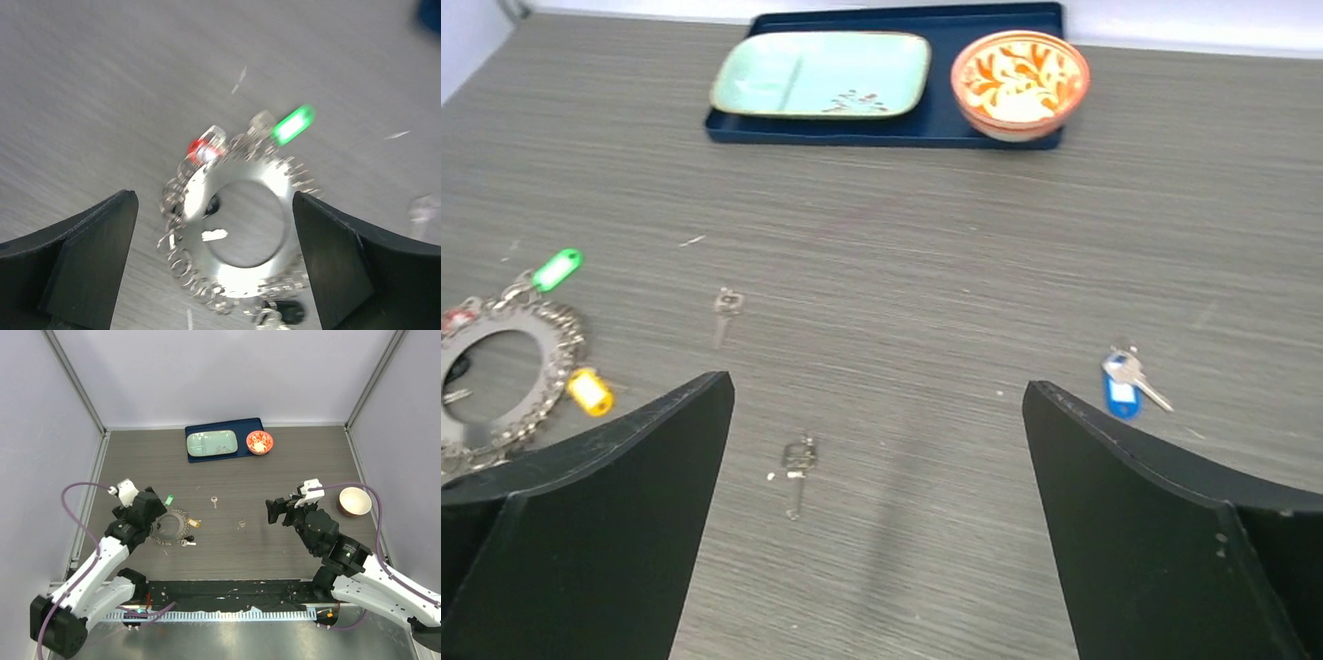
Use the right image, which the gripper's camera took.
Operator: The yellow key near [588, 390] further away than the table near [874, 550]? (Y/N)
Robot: Y.
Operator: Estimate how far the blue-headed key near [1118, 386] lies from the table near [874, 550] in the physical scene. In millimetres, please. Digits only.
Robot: 199
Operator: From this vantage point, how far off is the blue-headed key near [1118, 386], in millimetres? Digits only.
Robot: 374
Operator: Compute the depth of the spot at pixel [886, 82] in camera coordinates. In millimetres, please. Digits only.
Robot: 546
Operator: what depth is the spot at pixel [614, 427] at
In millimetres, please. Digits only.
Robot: 105
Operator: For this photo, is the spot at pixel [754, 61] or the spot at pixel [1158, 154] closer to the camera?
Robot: spot at pixel [1158, 154]
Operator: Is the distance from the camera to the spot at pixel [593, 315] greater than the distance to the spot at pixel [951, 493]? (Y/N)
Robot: Y.
